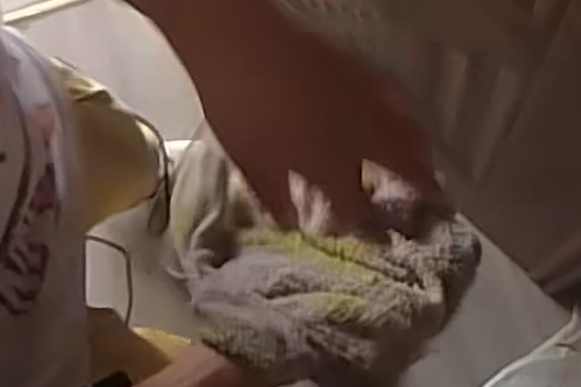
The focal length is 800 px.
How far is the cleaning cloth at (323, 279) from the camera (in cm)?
48.1
